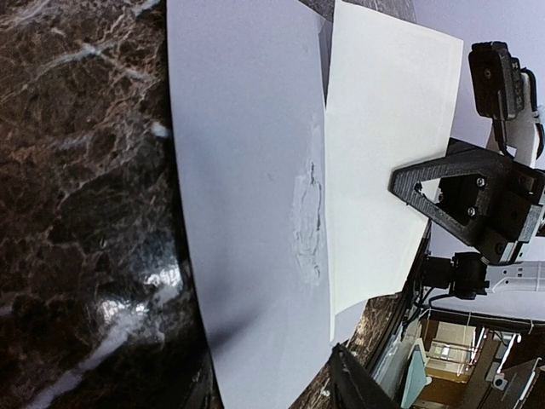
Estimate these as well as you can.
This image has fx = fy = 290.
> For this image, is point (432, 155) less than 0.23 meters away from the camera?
Yes.
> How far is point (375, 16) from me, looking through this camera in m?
0.131
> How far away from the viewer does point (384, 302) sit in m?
0.308
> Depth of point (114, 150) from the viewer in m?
0.065
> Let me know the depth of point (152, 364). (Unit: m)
0.076
